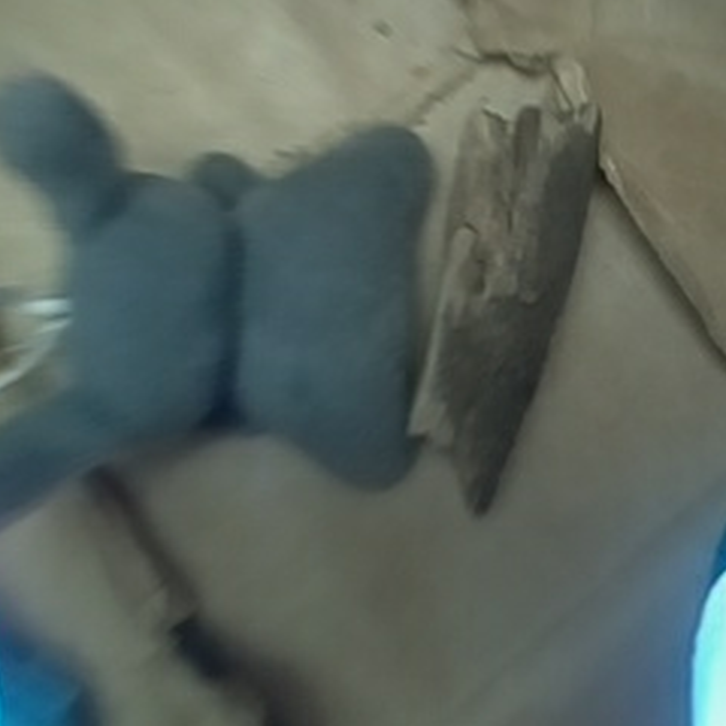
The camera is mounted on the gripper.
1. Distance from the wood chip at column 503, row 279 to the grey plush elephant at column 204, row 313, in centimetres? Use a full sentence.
The Euclidean distance from the grey plush elephant at column 204, row 313 to the wood chip at column 503, row 279 measures 5.1 cm.
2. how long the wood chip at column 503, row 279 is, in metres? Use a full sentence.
At full length, the wood chip at column 503, row 279 measures close to 0.076 m.
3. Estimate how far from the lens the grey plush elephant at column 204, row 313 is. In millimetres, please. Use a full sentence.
Along the camera's viewing axis, the grey plush elephant at column 204, row 313 is 144 mm out.
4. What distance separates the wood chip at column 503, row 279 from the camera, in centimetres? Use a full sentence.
In this image, the depth of the wood chip at column 503, row 279 is roughly 16.4 cm.
